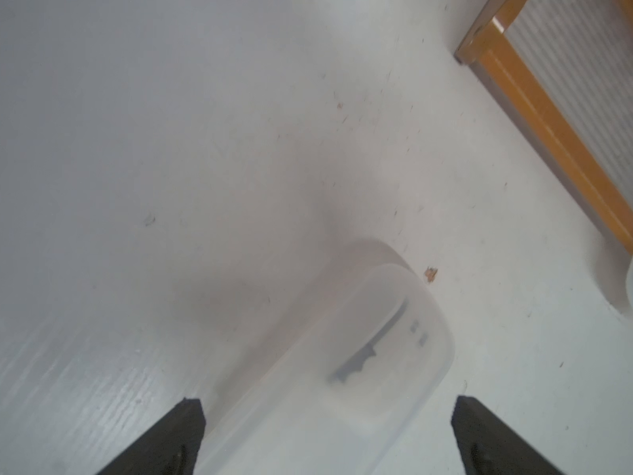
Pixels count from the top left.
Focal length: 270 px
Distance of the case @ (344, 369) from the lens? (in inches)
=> 6.0 in.
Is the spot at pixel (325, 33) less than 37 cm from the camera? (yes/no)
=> Yes.
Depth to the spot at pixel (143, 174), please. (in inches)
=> 5.0 in.
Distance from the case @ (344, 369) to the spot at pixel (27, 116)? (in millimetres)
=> 190 mm.
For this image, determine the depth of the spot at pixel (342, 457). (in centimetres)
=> 14.7 cm.
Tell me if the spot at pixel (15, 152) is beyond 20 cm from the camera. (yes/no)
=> No.
